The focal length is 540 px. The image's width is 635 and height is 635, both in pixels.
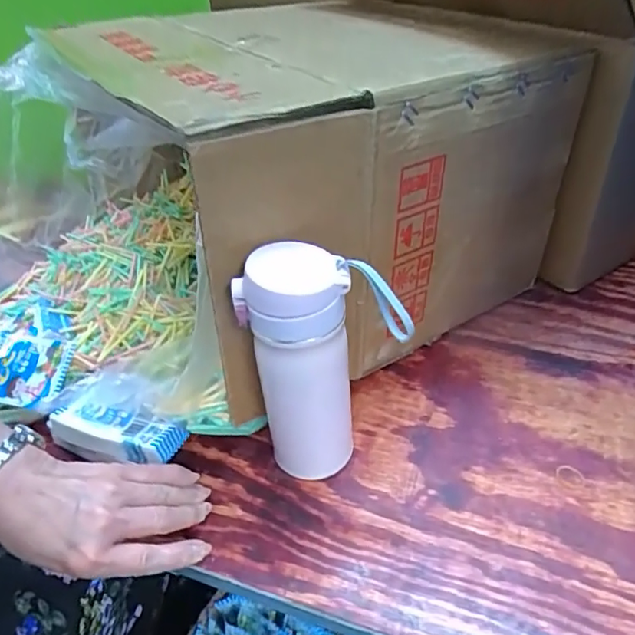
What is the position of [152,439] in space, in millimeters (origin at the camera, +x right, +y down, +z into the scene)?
(-130, 97, 430)

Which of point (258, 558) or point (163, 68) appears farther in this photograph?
point (163, 68)

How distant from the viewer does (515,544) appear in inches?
15.57

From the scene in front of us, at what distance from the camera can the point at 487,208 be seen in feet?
1.56

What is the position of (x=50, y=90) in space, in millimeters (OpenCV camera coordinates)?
(-256, -218, 520)

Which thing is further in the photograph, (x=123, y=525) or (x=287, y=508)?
(x=287, y=508)

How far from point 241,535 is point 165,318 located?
0.23 meters

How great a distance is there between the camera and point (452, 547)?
396 mm

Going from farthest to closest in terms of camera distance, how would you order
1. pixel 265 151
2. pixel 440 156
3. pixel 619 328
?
1. pixel 619 328
2. pixel 440 156
3. pixel 265 151

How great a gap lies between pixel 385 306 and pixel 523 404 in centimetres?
21.5

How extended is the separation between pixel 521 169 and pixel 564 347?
19.5 centimetres

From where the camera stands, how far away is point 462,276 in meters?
0.52

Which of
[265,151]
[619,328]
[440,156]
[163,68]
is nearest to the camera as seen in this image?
[265,151]

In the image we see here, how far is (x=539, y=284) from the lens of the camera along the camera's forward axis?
0.62 metres

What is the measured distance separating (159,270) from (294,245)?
11.54 inches

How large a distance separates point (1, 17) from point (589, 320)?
3.743ft

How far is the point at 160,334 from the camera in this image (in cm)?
53.6

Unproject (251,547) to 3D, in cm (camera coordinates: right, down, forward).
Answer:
(-4.9, 17.2, 40.6)

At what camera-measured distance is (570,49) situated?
0.46 metres

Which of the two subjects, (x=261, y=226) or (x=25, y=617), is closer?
(x=261, y=226)

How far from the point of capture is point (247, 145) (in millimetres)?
327

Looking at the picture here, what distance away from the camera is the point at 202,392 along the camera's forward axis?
0.44 meters

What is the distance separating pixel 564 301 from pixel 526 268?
73 millimetres
